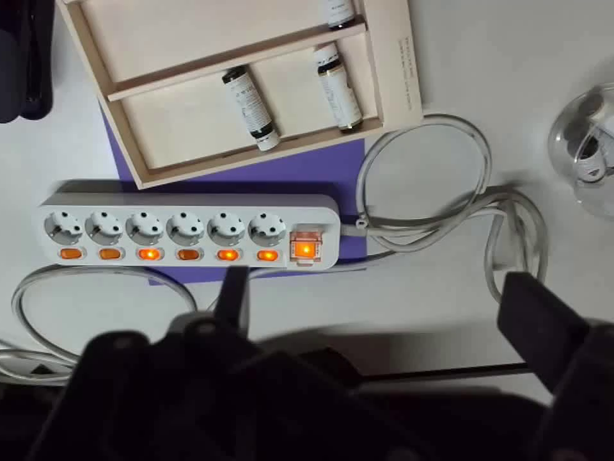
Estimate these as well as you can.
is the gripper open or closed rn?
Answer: The gripper is open.
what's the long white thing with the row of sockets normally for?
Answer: Powering several electrical devices
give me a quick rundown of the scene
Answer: A white power strip with lit orange switches sits on a pale surface, partly over a purple sheet, with its cable looped to the right. Above it is a shallow wooden tray with small labelled bottles, and a clear glass container is at the right edge. Dark gripper parts fill much of the bottom.
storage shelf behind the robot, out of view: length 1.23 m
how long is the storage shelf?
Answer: 1.23 m
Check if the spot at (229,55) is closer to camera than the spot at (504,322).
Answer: No.
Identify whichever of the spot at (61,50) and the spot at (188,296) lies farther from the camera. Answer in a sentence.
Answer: The spot at (188,296) is farther.
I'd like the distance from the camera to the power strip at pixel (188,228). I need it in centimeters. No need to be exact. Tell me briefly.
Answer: Depth: 49 cm.
